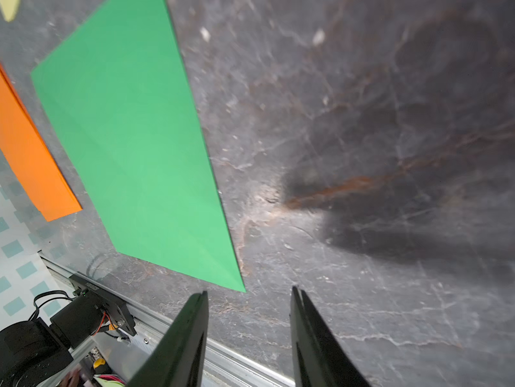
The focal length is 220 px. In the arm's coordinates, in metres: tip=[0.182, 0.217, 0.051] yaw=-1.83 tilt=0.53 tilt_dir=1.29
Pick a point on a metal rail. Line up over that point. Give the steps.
Metal rail: pixel (242, 358)
Spot straight below the gripper: (283, 249)
Offset right in the image: about -0.031 m
Offset up in the image: about -0.145 m
Image right, in the arm's axes = (cos(yaw), sin(yaw)) = (cos(-1.83), sin(-1.83)) = (-0.256, -0.967)
Image up, in the arm's axes = (-sin(yaw), cos(yaw)) = (0.967, -0.256)
Move = offset right * image right + offset up * image up = -0.031 * (-0.256, -0.967) + (-0.145) * (0.967, -0.256) = (-0.132, 0.067) m
New position = tip + move = (0.182, 0.217) + (-0.132, 0.067) = (0.050, 0.284) m
Distance to move = sqrt((-0.132)^2 + 0.067^2) = 0.148 m
Lined up before moving (within 0.02 m)? 0.148 >= 0.02, so no
